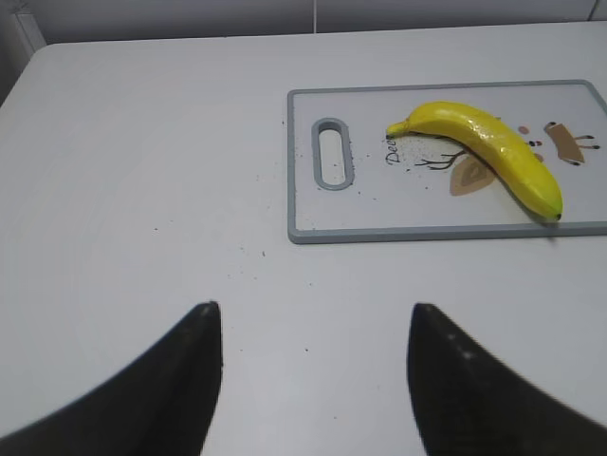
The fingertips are 22.7 centimeters off the table.
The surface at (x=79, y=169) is 0.0 centimeters above the table.
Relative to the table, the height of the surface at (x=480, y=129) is 3.5 centimeters.
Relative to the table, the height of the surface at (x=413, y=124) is 2.1 centimeters.
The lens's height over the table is 33.9 centimeters.
